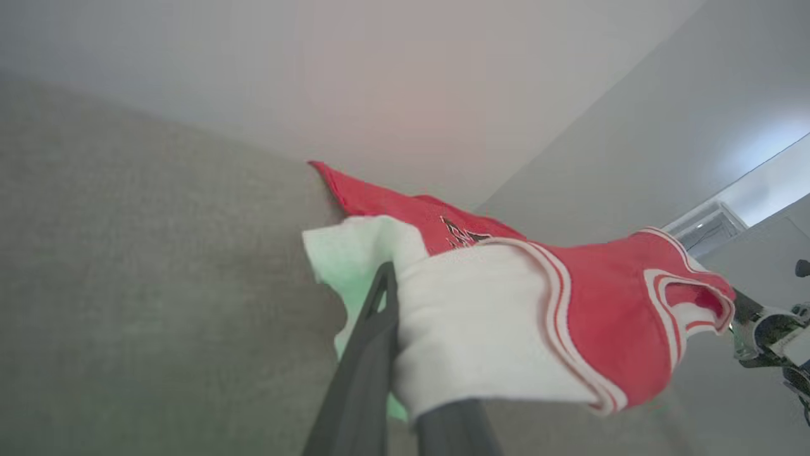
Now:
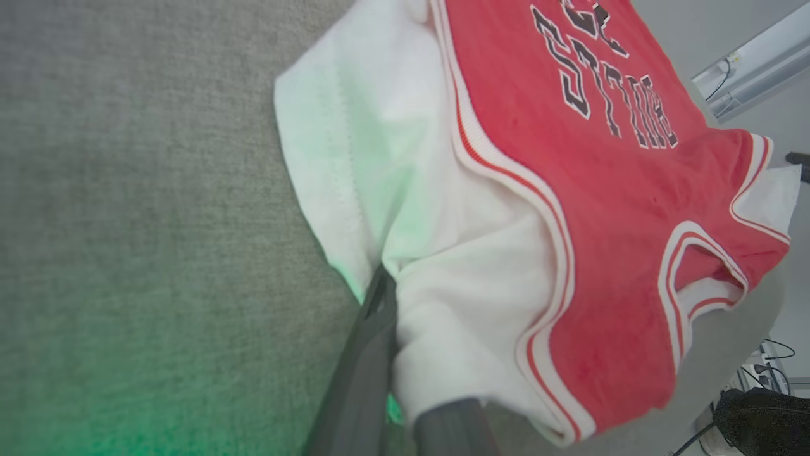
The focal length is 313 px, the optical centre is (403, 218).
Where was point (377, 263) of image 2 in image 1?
moved
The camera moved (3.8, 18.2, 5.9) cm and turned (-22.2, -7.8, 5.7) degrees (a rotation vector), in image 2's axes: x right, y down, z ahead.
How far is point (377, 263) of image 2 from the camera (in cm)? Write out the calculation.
Match in image 1: it moved, so can't triangulate
Estimated depth ≈ 8.8 cm
